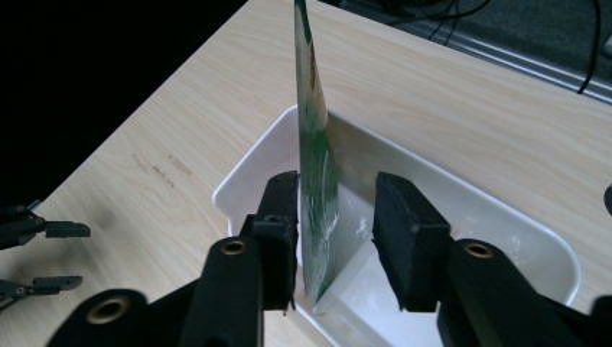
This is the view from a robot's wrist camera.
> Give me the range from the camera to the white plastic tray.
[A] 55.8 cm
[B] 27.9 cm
[B] 27.9 cm
